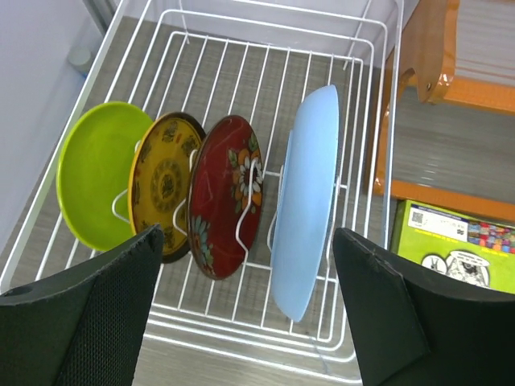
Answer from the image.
With the gripper at the image centre, which of its sides is less likely to bump the lime green plate @ column 97, row 154, right or left?
1. left 2. right
2
Does the lime green plate @ column 97, row 154 lie within pixel columns width / 2 to width?
1. no 2. yes
1
